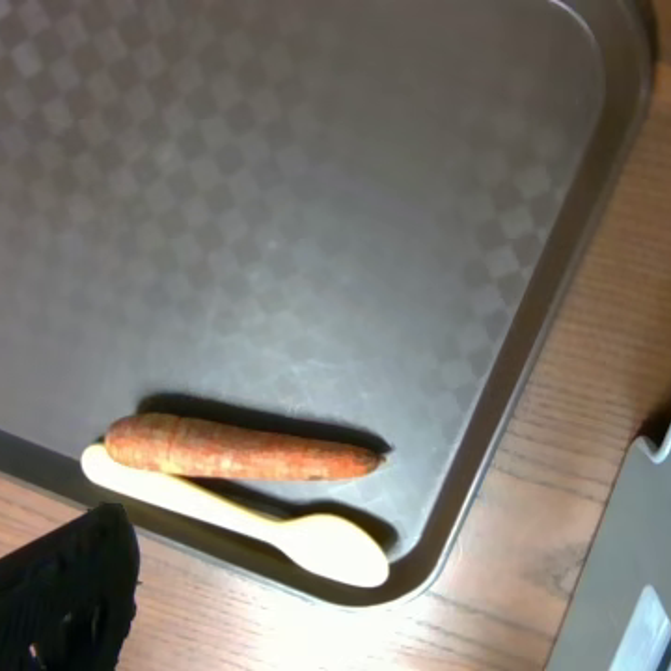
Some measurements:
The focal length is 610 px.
Q: To get to the carrot, does the brown tray at 226,211 need to travel up or down in the frame?
A: down
Q: Tell me: left or right, which way does the carrot have to move in this photo to be in line with the gripper?
A: right
Q: Lateral avoidance of the brown tray at 226,211: which direction should the gripper move?
A: right
